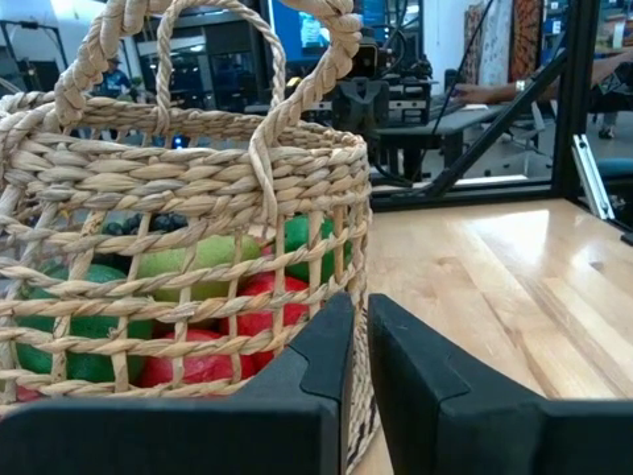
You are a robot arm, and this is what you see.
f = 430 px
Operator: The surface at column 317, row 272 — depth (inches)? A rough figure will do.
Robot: 9
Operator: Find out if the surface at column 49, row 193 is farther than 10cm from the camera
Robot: yes
